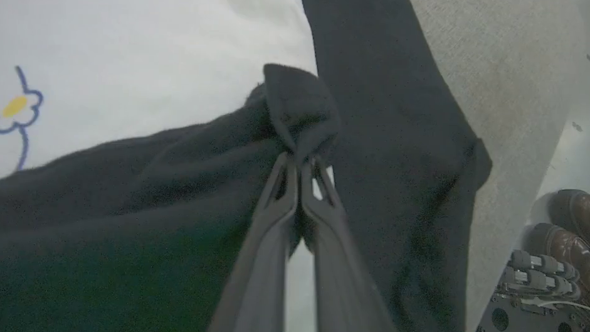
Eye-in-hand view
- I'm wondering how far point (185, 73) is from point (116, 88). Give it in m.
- Around 0.031 meters.
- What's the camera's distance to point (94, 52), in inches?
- Around 5.2 inches.
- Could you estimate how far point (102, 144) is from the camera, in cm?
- Around 12.1 centimeters.
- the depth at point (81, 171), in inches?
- Around 4.6 inches.
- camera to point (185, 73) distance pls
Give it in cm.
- Around 14.3 centimeters.
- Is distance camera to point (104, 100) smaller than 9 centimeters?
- No.
